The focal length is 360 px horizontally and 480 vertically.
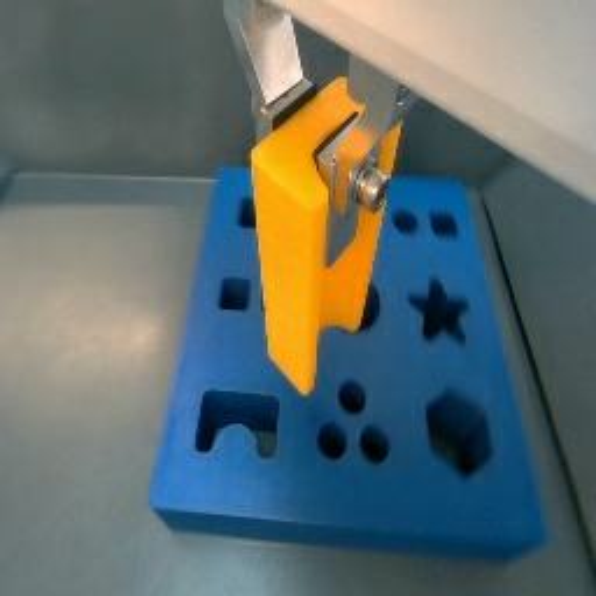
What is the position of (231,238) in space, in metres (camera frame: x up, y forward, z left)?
(0.037, 0.305, 0.050)

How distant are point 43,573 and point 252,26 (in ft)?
0.92

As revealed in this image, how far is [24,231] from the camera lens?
1.235 ft

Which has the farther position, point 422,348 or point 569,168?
point 422,348

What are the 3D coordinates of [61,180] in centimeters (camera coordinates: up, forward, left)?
(10.1, 41.4, 26.4)

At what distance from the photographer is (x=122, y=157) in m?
0.40

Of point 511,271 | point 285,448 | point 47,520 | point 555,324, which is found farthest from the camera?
point 511,271

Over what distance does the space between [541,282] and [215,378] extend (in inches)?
11.14

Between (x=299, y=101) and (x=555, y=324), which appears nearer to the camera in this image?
(x=299, y=101)

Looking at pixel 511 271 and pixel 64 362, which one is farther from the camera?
pixel 511 271

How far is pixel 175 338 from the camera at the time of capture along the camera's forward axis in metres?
0.32

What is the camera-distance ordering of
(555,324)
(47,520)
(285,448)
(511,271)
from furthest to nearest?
(511,271) > (555,324) > (47,520) > (285,448)

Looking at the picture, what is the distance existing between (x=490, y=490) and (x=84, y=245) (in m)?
0.39

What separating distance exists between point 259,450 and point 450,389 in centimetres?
13.9

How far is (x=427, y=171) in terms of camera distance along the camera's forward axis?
0.40m

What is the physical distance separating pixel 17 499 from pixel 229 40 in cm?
32.7

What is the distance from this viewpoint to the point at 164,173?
414 mm

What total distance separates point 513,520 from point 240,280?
21.5 cm

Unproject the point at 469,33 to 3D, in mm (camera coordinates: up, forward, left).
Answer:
(35, 64, -31)

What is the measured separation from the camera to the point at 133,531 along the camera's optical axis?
249 mm

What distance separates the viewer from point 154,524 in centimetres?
25.1

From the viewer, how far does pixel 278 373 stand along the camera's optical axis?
9.85 inches

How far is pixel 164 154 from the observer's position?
0.40m
